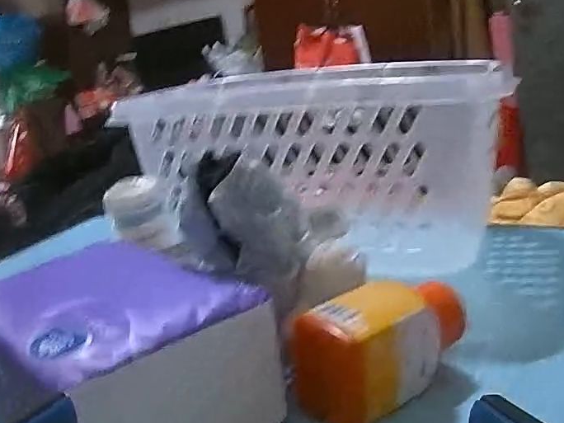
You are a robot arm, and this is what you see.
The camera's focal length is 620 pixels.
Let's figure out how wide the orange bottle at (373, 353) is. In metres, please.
0.054 m.
